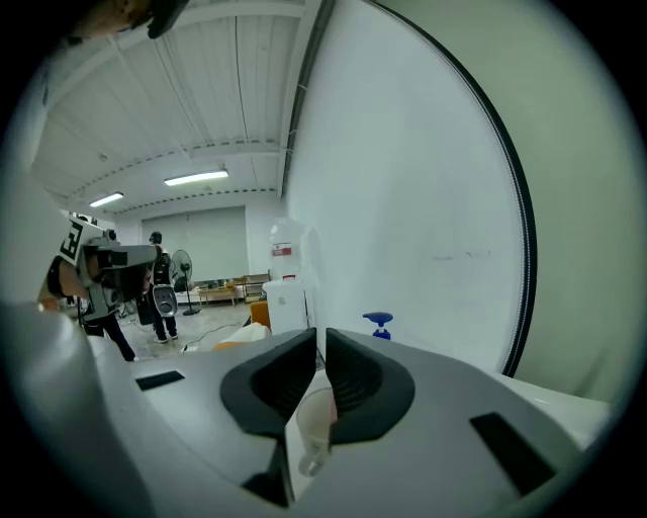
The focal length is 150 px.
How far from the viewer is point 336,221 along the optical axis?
0.753 m

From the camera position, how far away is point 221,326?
2161 mm

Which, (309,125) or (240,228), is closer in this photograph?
(309,125)

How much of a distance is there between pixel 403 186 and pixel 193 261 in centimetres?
480.6

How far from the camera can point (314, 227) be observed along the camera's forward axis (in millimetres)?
1143

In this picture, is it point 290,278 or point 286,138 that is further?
point 286,138

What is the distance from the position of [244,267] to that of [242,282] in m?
0.401

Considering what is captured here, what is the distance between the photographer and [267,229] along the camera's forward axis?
3.761 metres

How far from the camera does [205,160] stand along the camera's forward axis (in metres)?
1.860

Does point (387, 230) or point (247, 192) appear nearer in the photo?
point (387, 230)

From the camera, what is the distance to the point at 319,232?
1.026 m

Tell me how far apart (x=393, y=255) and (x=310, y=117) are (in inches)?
53.95

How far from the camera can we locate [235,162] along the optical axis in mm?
2315

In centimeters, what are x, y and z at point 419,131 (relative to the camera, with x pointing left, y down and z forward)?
(-21.3, -28.1, 24.8)

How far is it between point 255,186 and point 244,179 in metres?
0.441

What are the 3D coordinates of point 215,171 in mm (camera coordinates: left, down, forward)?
(1756, -1407, 2007)

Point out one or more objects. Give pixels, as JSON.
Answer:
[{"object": "cup", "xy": [308, 430]}]

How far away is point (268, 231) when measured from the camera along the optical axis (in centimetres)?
376.5
